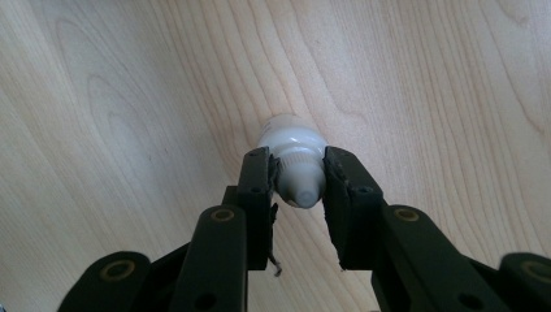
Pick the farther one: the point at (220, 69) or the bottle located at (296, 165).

the point at (220, 69)

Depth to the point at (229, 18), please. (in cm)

approximately 14.4 cm

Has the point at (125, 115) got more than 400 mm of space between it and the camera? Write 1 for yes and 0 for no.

0

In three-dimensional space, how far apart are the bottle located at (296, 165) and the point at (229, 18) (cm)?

approximately 9.2 cm

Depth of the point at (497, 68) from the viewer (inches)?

approximately 6.1 in

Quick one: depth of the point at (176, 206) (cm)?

approximately 16.8 cm

